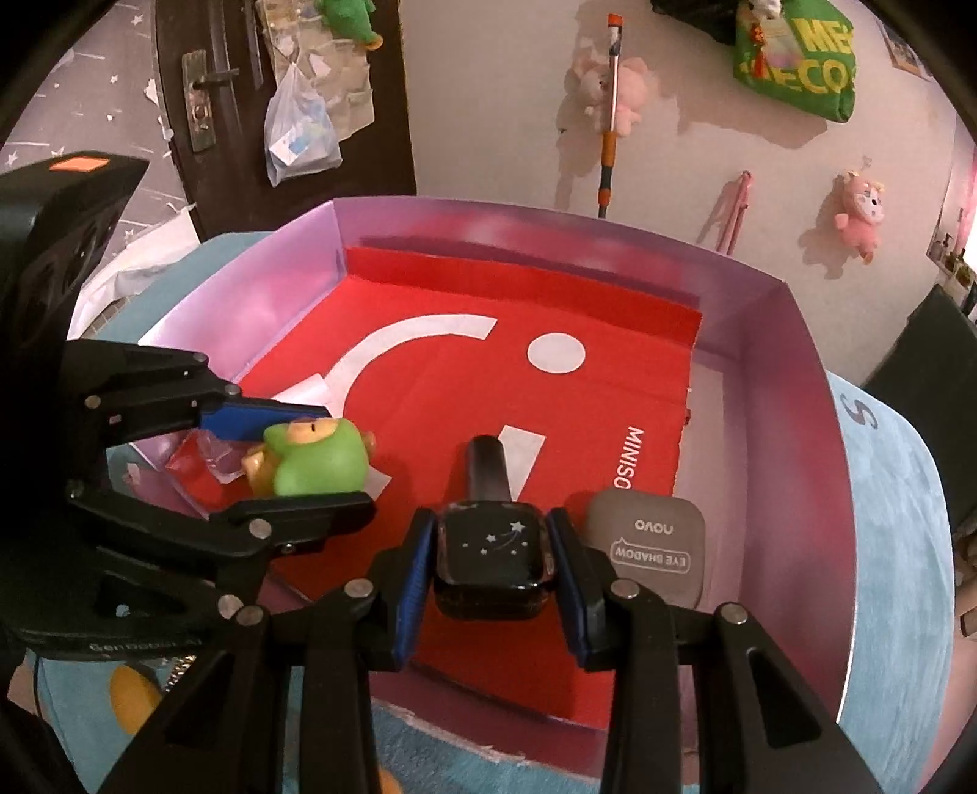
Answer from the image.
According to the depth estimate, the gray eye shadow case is 12 centimeters from the camera.
